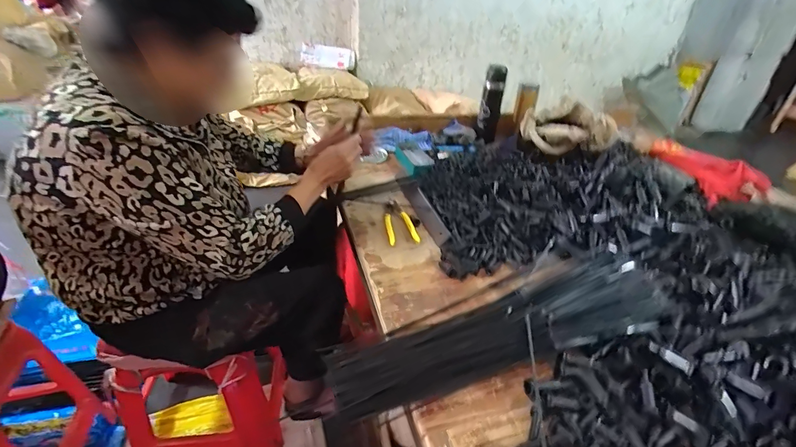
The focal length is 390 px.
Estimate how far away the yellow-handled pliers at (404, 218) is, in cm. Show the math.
Edges: (386, 202), (419, 243)
True size across the line of sight ≈ 11.5 cm
Size in pixels = √((419 - 386)² + (243 - 202)²) = 53 px
Depth = focal length × true size / size in pixels = 390 × 11.5 / 53 = 84.6 cm
